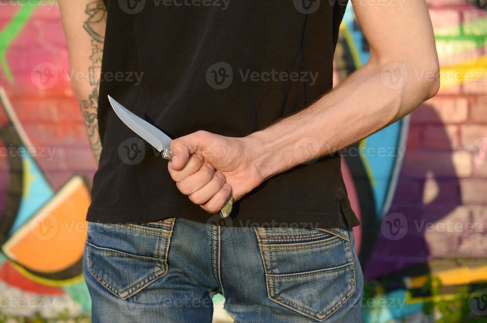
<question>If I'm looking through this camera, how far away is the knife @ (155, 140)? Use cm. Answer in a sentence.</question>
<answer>The camera sees the knife @ (155, 140) at a depth of 72.9 centimetres.</answer>
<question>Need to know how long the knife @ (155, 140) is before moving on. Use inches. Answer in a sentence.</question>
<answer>The span of the knife @ (155, 140) along its longest direction is 9.1 inches.</answer>
